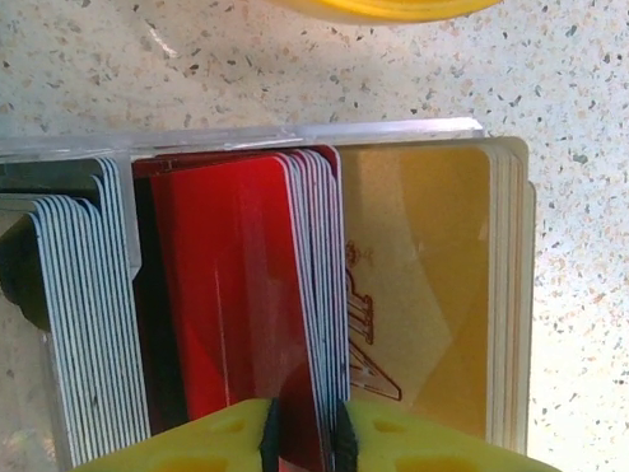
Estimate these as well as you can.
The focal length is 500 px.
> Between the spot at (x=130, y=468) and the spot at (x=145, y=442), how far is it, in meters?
0.007 m
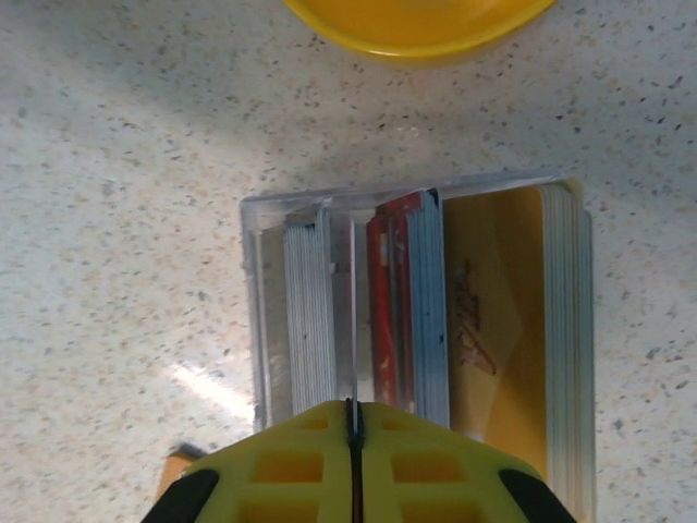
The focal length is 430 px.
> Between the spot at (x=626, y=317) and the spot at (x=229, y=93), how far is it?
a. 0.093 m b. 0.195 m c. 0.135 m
b
